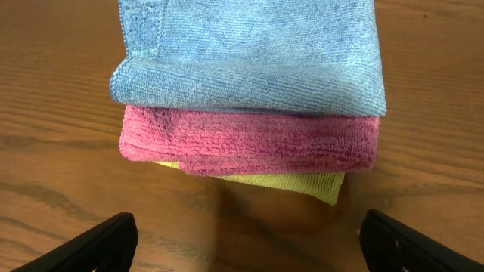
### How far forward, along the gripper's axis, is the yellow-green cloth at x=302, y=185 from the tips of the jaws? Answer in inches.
Close to 2.5 in.

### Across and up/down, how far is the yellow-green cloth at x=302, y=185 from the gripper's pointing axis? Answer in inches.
It's 1.6 in right and 1.2 in down in the gripper's frame.

